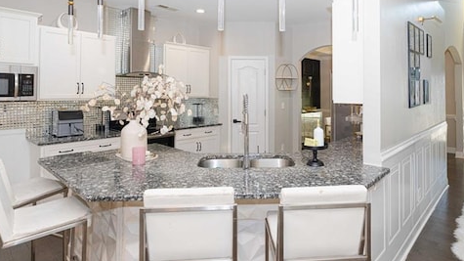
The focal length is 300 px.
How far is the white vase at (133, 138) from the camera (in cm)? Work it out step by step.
Opposite edges: (134, 120), (131, 161)
Actual size ≈ 33.3 cm
Size in the image = √((134 - 131)² + (161 - 120)²) = 41 px
Depth = focal length × actual size / size in the image = 300 × 33.3 / 41 = 243.7 cm
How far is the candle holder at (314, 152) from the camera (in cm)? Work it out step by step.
Opposite edges: (303, 147), (327, 147)
Actual size ≈ 18.1 cm
Size in the image = 327 - 303 = 24 px
Depth = focal length × actual size / size in the image = 300 × 18.1 / 24 = 226.2 cm
